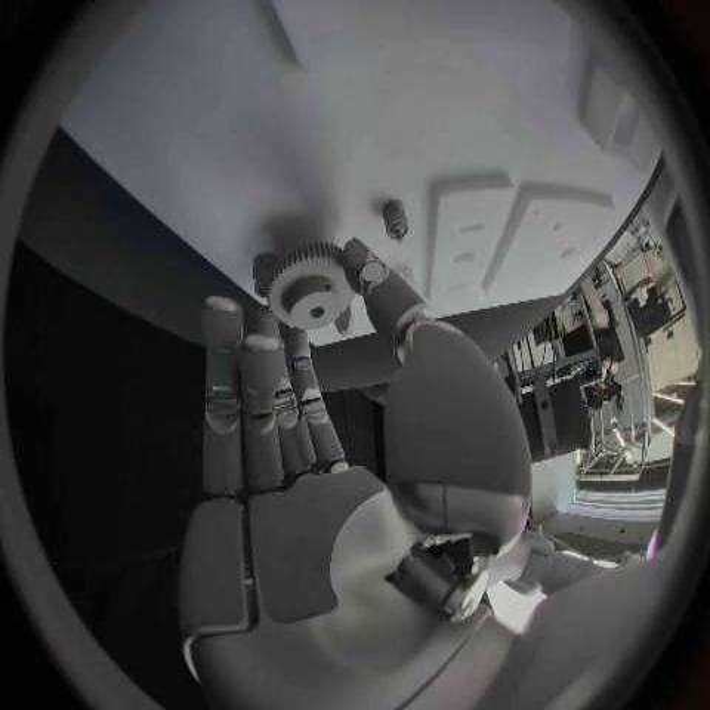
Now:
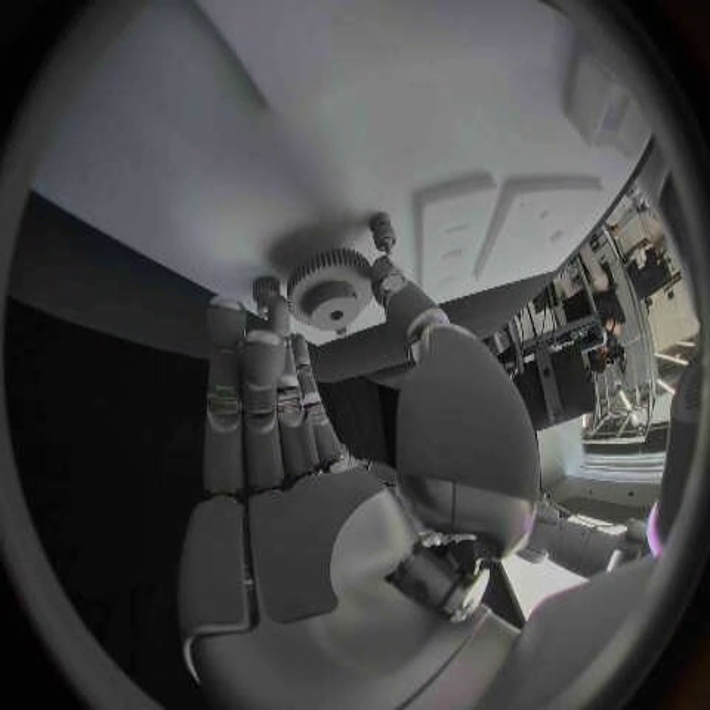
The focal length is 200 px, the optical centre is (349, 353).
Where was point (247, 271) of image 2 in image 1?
[250, 246]
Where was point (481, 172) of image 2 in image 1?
[497, 170]
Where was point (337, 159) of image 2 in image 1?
[355, 132]
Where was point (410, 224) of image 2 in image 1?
[423, 217]
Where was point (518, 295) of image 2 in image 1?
[521, 321]
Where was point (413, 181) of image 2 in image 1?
[430, 169]
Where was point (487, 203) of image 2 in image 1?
[503, 205]
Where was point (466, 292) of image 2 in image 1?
[473, 306]
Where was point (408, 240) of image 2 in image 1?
[421, 234]
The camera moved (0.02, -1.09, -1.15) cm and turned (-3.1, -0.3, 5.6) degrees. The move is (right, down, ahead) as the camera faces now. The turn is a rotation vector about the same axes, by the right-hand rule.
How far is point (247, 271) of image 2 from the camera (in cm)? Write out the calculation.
Same point in image 1: (250, 246)
Lens distortion: too large to triangulate
Estimated depth ≈ 12.9 cm
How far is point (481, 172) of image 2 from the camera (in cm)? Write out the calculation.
Same point in image 1: (497, 170)
Lens distortion: too large to triangulate
Estimated depth ≈ 8.1 cm
